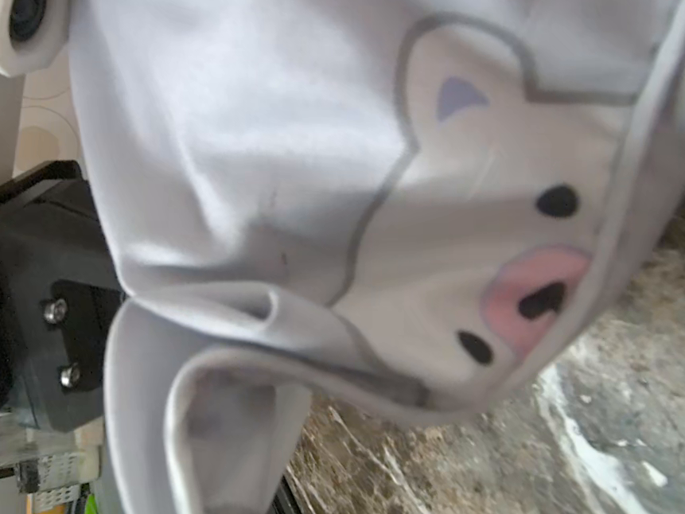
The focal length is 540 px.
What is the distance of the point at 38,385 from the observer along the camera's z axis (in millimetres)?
152

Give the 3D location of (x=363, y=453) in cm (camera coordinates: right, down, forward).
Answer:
(0.6, 7.9, 24.5)

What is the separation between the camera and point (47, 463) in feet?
2.227

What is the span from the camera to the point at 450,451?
206 mm

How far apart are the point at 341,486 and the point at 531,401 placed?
115 mm

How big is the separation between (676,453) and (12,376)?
17.9 cm

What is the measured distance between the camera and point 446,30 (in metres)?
0.081

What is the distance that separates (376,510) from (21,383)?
156 millimetres

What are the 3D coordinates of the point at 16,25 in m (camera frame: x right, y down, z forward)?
(-0.079, -0.053, 0.114)

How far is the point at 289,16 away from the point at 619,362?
0.126 meters

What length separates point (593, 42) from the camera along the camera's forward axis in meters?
0.084

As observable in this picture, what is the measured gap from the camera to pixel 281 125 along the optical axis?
8.6 centimetres

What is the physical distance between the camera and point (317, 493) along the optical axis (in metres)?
0.278

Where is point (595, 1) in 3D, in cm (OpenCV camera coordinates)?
(3.3, -3.3, 8.2)

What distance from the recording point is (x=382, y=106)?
8.2cm

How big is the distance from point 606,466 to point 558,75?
116 mm

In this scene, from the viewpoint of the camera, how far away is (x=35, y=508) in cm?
82.7

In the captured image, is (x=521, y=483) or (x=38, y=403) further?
(x=521, y=483)

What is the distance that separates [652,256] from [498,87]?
0.290 feet
